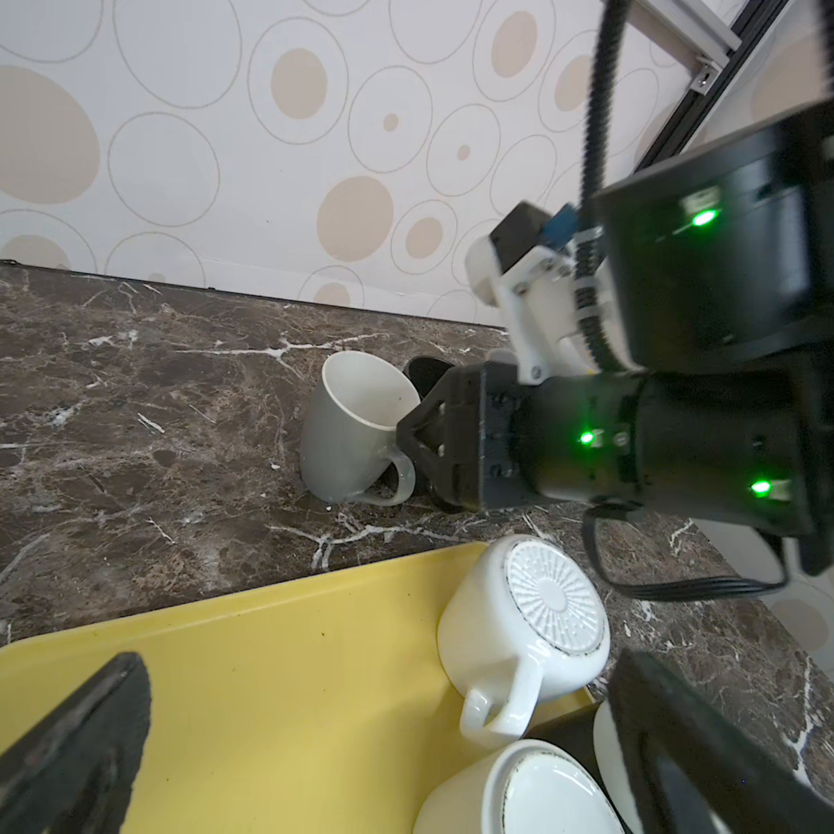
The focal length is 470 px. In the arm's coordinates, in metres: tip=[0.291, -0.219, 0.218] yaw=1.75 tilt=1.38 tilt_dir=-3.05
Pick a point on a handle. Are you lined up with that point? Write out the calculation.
Handle: pixel (496, 734)
Going straight down, the gripper lands: below the image
Offset right in the image ≈ 0.129 m
Offset up in the image ≈ 0.053 m
Image right, in the arm's axes = (cos(yaw), sin(yaw)) = (cos(1.75), sin(1.75)) = (-0.178, 0.984)
Image up, in the arm's axes = (-sin(yaw), cos(yaw)) = (-0.984, -0.178)
Move = offset right × image right + offset up × image up = 0.129 × (-0.178, 0.984) + 0.053 × (-0.984, -0.178) = (-0.075, 0.118) m
Target = tip + move = (0.291, -0.219) + (-0.075, 0.118) = (0.216, -0.101) m
Distance to move = √((-0.075)² + 0.118²) = 0.140 m
Lined up (within 0.02 m)? 0.140 ≥ 0.02, so no
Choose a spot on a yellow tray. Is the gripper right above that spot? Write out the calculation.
Yellow tray: pixel (306, 702)
Going straight down, the gripper lands: below the image
Offset right in the image ≈ 0.040 m
Offset up in the image ≈ 0.078 m
Image right, in the arm's axes = (cos(yaw), sin(yaw)) = (cos(1.75), sin(1.75)) = (-0.178, 0.984)
Image up, in the arm's axes = (-sin(yaw), cos(yaw)) = (-0.984, -0.178)
Move = offset right × image right + offset up × image up = 0.040 × (-0.178, 0.984) + 0.078 × (-0.984, -0.178) = (-0.084, 0.025) m
Target = tip + move = (0.291, -0.219) + (-0.084, 0.025) = (0.207, -0.194) m
Distance to move = √((-0.084)² + 0.025²) = 0.088 m
Lined up (within 0.02 m)? 0.088 ≥ 0.02, so no
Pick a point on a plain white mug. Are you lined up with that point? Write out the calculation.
Plain white mug: pixel (367, 395)
Going straight down, the gripper lands: below the image
Offset right in the image ≈ 0.044 m
Offset up in the image ≈ 0.271 m
Image right, in the arm's axes = (cos(yaw), sin(yaw)) = (cos(1.75), sin(1.75)) = (-0.178, 0.984)
Image up, in the arm's axes = (-sin(yaw), cos(yaw)) = (-0.984, -0.178)
Move = offset right × image right + offset up × image up = 0.044 × (-0.178, 0.984) + 0.271 × (-0.984, -0.178) = (-0.274, -0.005) m
Target = tip + move = (0.291, -0.219) + (-0.274, -0.005) = (0.017, -0.224) m
Distance to move = √((-0.274)² + (-0.005)²) = 0.274 m
Lined up (within 0.02 m)? 0.274 ≥ 0.02, so no
